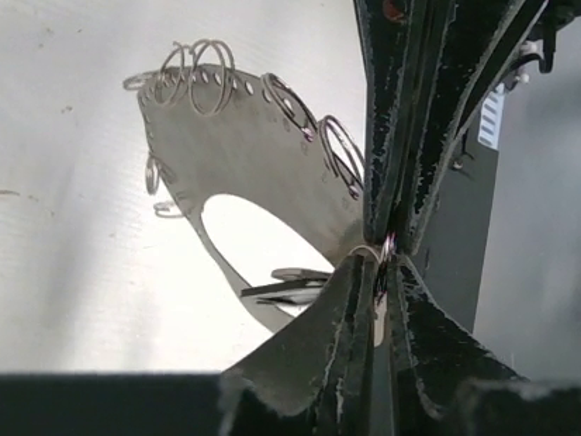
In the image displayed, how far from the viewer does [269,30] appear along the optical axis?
1.370 ft

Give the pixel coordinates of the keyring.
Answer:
(234, 139)

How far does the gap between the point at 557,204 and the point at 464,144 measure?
148 millimetres

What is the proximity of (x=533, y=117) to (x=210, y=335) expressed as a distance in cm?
37.9

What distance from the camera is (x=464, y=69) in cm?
10.8

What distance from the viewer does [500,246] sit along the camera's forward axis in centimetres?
53.3

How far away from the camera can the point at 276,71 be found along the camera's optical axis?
0.419 m

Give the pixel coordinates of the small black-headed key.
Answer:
(282, 289)

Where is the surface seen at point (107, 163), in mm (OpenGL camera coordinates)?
(-101, 31, -361)

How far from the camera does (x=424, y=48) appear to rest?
108 mm

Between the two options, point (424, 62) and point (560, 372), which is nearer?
point (424, 62)

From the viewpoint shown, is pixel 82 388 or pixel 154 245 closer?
pixel 82 388

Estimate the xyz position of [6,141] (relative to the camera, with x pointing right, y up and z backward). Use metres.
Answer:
(-0.143, 0.040, -0.335)

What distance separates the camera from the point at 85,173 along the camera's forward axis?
354 mm

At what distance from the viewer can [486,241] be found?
0.523m

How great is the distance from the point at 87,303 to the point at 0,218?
0.062 meters

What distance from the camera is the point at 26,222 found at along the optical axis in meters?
0.338

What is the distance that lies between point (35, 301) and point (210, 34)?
0.613ft
